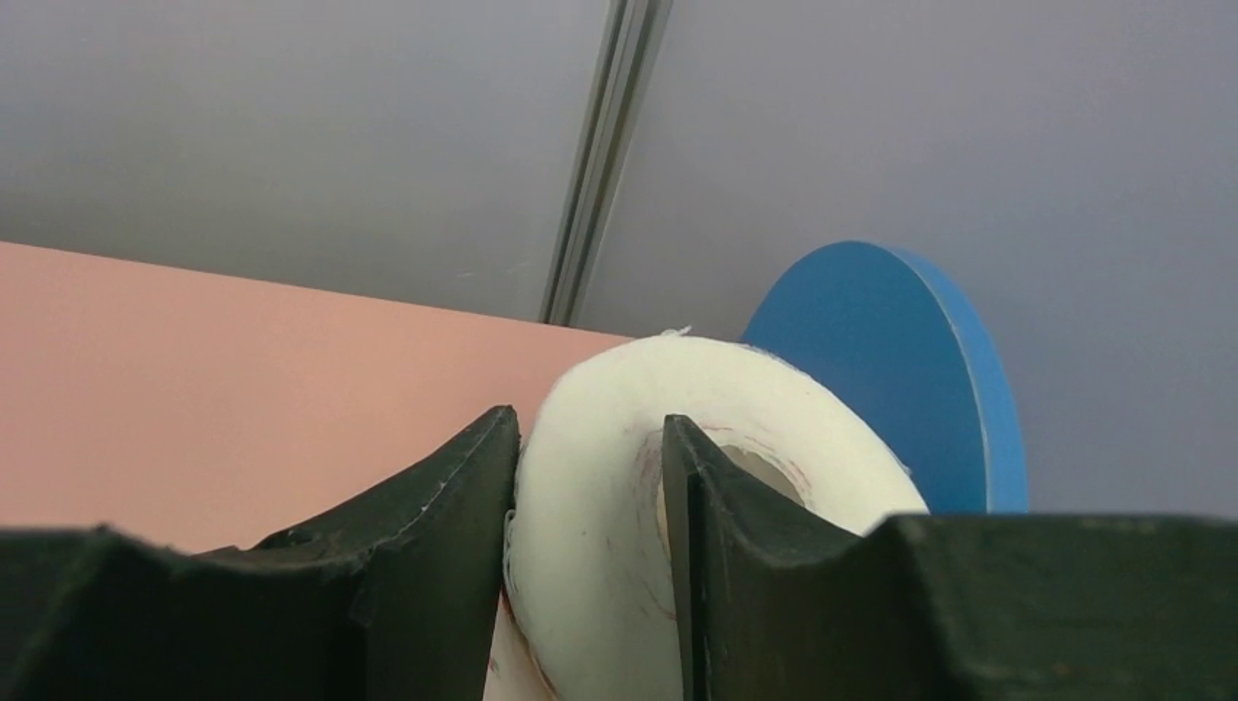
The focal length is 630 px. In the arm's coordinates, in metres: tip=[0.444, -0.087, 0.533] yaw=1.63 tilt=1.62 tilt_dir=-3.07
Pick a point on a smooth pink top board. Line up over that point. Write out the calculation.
Smooth pink top board: pixel (216, 400)
Where the gripper would land: (587, 422)
Offset right in the picture ≈ -0.136 m
Offset up in the picture ≈ 0.069 m
Picture right, in the arm's axes = (cos(yaw), sin(yaw)) = (cos(1.63), sin(1.63)) = (-0.059, 0.998)
Picture up, in the arm's axes = (-sin(yaw), cos(yaw)) = (-0.998, -0.059)
Move = offset right · picture right + offset up · picture up = -0.136 · (-0.059, 0.998) + 0.069 · (-0.998, -0.059) = (-0.061, -0.140) m
Target = tip + move = (0.444, -0.087) + (-0.061, -0.140) = (0.383, -0.227) m
Length of the move = √((-0.061)² + (-0.140)²) = 0.153 m
Lined up to begin with (within 0.02 m)? 0.153 ≥ 0.02, so no
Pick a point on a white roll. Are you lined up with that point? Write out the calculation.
White roll: pixel (590, 595)
Where the gripper would land: (587, 422)
Offset right in the picture ≈ 0.002 m
Offset up in the picture ≈ -0.039 m
Picture right, in the arm's axes = (cos(yaw), sin(yaw)) = (cos(1.63), sin(1.63)) = (-0.059, 0.998)
Picture up, in the arm's axes = (-sin(yaw), cos(yaw)) = (-0.998, -0.059)
Move = offset right · picture right + offset up · picture up = 0.002 · (-0.059, 0.998) + (-0.039) · (-0.998, -0.059) = (0.039, 0.004) m
Target = tip + move = (0.444, -0.087) + (0.039, 0.004) = (0.483, -0.083) m
Length of the move = √(0.039² + 0.004²) = 0.039 m
Lined up (within 0.02 m)? 0.039 ≥ 0.02, so no
